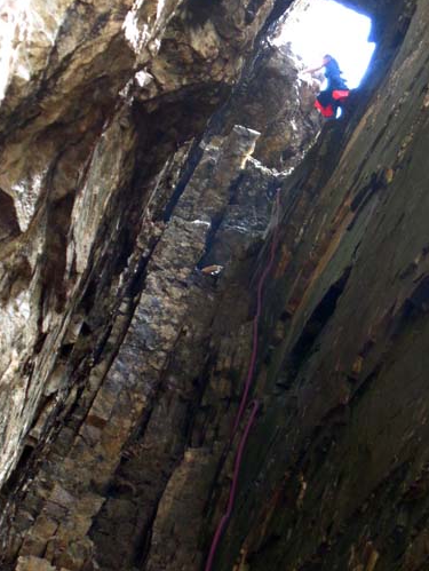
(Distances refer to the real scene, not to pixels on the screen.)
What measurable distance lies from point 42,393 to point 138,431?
471 cm

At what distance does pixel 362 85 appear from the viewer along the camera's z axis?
14.5 meters

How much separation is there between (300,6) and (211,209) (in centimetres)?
675

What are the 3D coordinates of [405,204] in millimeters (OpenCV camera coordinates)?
(1737, -738, 7890)

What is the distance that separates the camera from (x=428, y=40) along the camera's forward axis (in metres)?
10.7

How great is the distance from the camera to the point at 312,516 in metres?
6.61

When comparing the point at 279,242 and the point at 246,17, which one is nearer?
the point at 246,17

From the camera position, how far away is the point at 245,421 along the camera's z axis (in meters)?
11.2

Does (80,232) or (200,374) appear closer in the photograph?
(80,232)

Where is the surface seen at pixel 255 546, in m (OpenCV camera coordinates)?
(0.38, 2.40, 7.88)

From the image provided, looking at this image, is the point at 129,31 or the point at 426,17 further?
the point at 426,17

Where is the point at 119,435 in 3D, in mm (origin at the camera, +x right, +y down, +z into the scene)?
(-1344, 2122, 12203)

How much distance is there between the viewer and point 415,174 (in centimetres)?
808

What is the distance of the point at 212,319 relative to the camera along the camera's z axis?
1434 centimetres

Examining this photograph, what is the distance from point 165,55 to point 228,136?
12.1m

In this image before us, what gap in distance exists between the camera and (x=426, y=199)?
286 inches

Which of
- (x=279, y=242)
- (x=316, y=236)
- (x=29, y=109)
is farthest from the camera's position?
(x=279, y=242)

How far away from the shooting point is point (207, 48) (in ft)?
22.6

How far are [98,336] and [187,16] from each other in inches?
204

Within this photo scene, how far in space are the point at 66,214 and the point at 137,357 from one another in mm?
8144

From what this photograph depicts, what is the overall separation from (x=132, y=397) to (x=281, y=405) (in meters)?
3.70

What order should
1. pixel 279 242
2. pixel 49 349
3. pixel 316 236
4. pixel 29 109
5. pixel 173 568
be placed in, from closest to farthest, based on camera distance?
pixel 29 109, pixel 49 349, pixel 173 568, pixel 316 236, pixel 279 242

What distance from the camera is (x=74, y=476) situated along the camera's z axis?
11.5m
